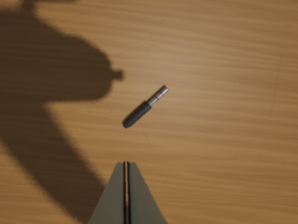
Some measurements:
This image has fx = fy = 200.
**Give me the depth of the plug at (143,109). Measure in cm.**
around 24.1 cm

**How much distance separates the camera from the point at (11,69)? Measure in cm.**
around 21.4 cm

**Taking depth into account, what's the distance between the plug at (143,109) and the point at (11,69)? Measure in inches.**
around 6.4 in

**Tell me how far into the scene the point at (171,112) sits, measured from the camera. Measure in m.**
around 0.258 m

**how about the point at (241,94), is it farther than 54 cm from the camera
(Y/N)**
N

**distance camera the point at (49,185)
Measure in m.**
around 0.275 m

